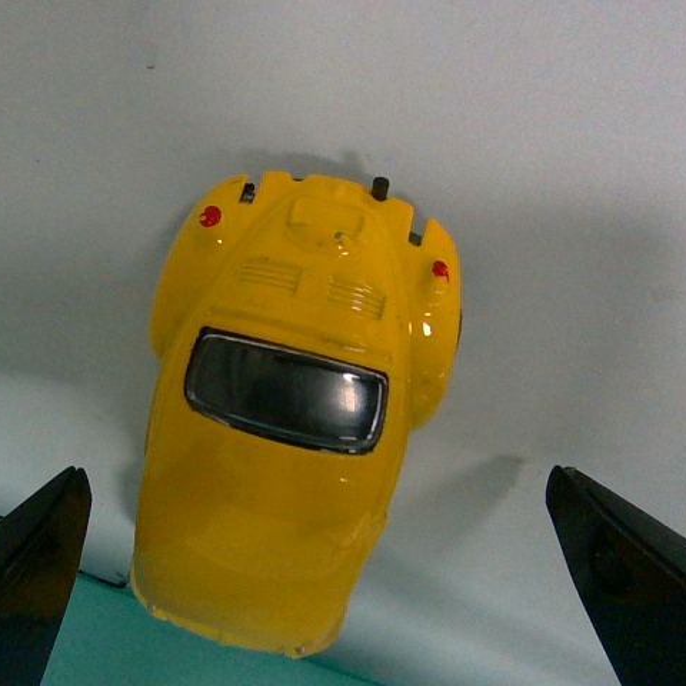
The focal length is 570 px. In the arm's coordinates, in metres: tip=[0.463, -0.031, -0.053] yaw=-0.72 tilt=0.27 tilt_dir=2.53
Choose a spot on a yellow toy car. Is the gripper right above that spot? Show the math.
Yellow toy car: pixel (280, 430)
Where the gripper would land: (308, 471)
Offset right in the picture ≈ -0.003 m
Offset up in the picture ≈ 0.023 m
Picture right, in the arm's axes = (cos(yaw), sin(yaw)) = (cos(-0.72), sin(-0.72)) = (0.752, -0.659)
Picture up, in the arm's axes = (-sin(yaw), cos(yaw)) = (0.659, 0.752)
Move = offset right · picture right + offset up · picture up = -0.003 · (0.752, -0.659) + 0.023 · (0.659, 0.752) = (0.013, 0.019) m
Goal = tip + move = (0.463, -0.031) + (0.013, 0.019) = (0.476, -0.012) m
Distance to move = √(0.013² + 0.019²) = 0.023 m
Lined up (within 0.02 m)? 0.023 ≥ 0.02, so no
